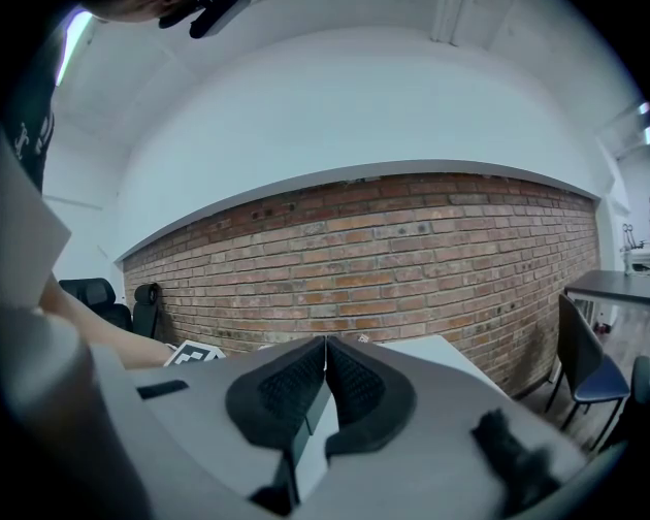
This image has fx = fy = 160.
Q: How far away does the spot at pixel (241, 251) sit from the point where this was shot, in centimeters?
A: 72 centimeters
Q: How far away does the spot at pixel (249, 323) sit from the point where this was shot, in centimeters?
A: 70 centimeters
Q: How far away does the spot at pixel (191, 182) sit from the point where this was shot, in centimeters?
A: 64 centimeters
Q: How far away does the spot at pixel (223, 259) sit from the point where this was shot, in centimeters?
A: 75 centimeters
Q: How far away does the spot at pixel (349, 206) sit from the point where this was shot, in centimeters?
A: 63 centimeters
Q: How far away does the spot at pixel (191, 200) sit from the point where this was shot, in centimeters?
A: 64 centimeters
